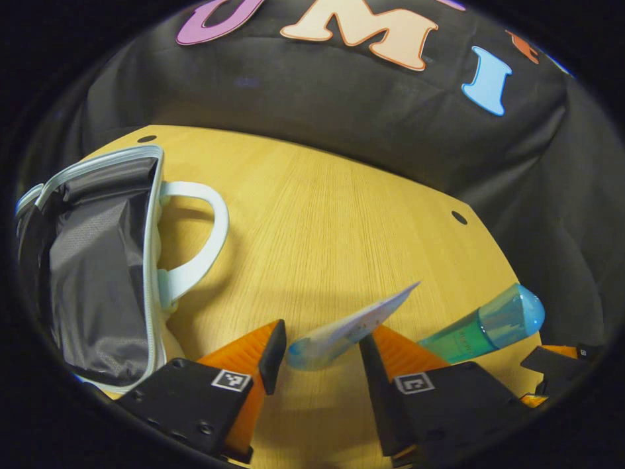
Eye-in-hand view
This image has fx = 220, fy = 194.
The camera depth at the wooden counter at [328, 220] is 0.287 metres.
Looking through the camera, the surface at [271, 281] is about 0.193 metres away.
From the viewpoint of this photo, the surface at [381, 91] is 0.346 metres away.
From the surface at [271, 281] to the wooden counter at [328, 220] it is 0.133 metres.
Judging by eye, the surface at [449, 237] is 0.339 metres from the camera.
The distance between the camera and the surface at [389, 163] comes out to 0.482 metres.
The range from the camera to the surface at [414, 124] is 0.391 metres.
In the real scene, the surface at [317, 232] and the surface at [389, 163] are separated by 0.352 metres, point to point.
